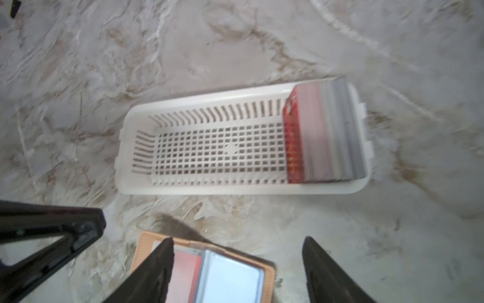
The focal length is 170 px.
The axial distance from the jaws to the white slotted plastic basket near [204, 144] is 5.7 inches.
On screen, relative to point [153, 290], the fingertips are higher.
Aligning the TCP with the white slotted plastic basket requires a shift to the left.
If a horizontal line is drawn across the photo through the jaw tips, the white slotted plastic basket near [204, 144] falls above it.
